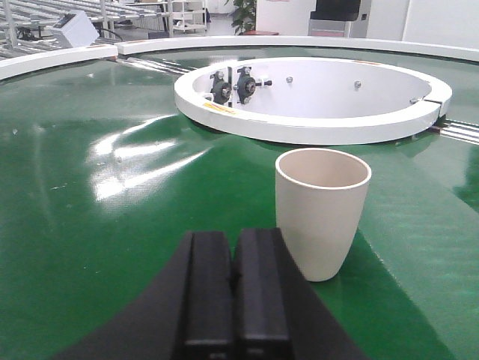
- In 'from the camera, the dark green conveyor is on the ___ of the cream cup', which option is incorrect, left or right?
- right
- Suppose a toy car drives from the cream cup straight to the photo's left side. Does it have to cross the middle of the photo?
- yes
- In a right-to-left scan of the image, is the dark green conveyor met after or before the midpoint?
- after
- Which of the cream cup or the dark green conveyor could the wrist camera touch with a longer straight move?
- the dark green conveyor
